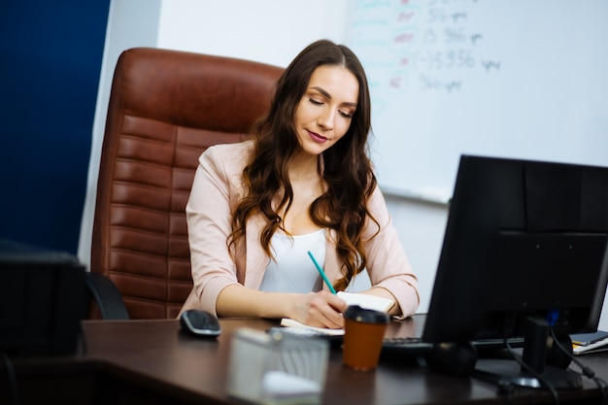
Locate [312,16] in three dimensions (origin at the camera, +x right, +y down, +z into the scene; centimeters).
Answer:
(3, -72, 335)

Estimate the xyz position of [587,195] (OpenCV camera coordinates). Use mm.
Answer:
(483, -12, 1480)

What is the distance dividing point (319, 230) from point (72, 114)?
1.35 metres

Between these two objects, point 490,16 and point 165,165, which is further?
point 490,16

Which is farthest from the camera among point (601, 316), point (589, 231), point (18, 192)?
point (18, 192)

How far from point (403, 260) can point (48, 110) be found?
151cm

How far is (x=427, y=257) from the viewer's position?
3.03m

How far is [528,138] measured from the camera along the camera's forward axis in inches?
107

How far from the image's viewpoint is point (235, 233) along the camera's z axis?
1.99 metres

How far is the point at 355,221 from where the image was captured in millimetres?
2133

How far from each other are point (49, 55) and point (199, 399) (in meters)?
2.13

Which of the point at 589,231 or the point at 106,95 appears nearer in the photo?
the point at 589,231

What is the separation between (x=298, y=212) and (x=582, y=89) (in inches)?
40.8

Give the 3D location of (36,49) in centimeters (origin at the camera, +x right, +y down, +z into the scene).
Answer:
(-90, -52, 293)

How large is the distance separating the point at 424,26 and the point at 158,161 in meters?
1.28

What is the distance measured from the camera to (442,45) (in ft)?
9.95

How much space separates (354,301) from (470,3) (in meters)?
1.53

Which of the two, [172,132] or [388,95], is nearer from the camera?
[172,132]

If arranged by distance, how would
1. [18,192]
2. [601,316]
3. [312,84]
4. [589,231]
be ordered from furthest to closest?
[18,192] > [601,316] > [312,84] > [589,231]

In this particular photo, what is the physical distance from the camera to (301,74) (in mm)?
2064

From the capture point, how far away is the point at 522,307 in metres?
1.44

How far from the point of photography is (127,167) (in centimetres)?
223

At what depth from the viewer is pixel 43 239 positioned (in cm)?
308
